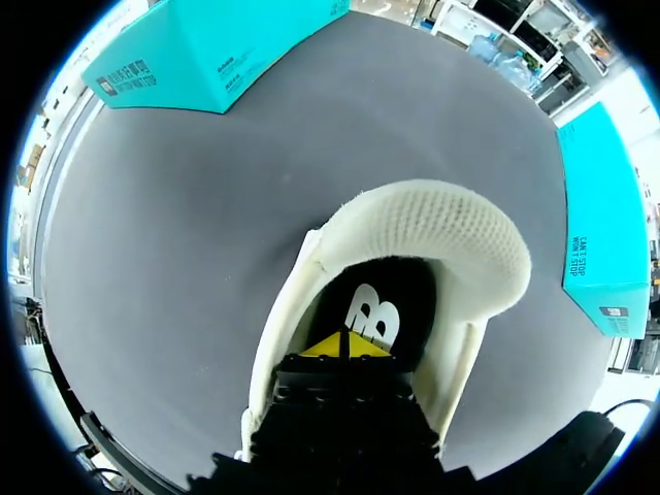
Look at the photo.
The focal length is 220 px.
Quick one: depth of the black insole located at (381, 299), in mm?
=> 115 mm.
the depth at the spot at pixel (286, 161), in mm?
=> 150 mm.
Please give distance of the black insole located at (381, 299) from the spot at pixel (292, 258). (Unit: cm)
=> 6.6 cm.
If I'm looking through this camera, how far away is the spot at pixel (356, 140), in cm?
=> 15.6 cm.
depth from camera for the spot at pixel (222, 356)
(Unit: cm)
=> 13.2 cm.
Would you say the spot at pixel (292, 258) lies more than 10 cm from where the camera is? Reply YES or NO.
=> YES.
